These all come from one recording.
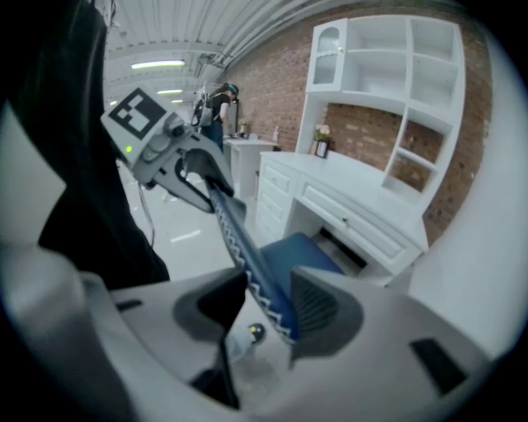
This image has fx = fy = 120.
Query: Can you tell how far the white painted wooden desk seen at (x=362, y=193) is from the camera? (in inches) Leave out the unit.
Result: 18.6
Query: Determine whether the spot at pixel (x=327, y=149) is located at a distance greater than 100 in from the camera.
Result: No
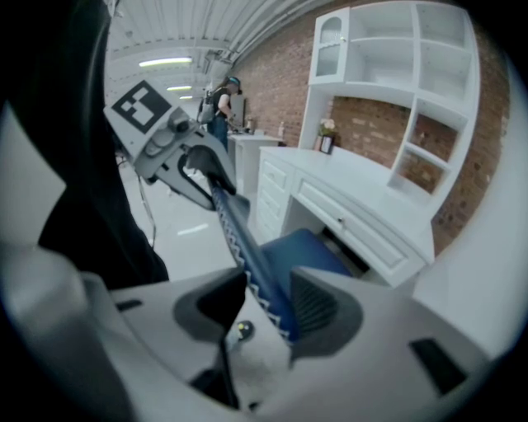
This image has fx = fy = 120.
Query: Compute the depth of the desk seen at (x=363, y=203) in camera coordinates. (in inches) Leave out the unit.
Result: 13.5
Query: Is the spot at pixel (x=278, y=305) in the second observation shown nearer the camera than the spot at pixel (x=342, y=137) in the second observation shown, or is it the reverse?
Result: spot at pixel (x=278, y=305) in the second observation shown
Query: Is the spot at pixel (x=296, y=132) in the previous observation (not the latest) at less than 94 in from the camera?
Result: Yes
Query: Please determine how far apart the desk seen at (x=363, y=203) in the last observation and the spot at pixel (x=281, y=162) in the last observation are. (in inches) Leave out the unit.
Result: 18.7
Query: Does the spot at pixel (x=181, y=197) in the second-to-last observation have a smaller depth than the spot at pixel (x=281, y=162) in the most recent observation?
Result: Yes
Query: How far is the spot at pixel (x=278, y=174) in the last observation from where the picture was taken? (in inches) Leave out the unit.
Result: 28.2
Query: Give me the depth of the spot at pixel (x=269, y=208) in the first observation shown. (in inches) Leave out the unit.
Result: 37.7
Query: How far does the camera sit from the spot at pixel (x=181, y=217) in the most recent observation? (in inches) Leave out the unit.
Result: 46.7
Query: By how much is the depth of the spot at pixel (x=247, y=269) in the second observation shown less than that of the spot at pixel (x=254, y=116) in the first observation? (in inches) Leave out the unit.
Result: 68.2
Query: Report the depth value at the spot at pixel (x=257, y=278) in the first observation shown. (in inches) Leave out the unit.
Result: 3.7
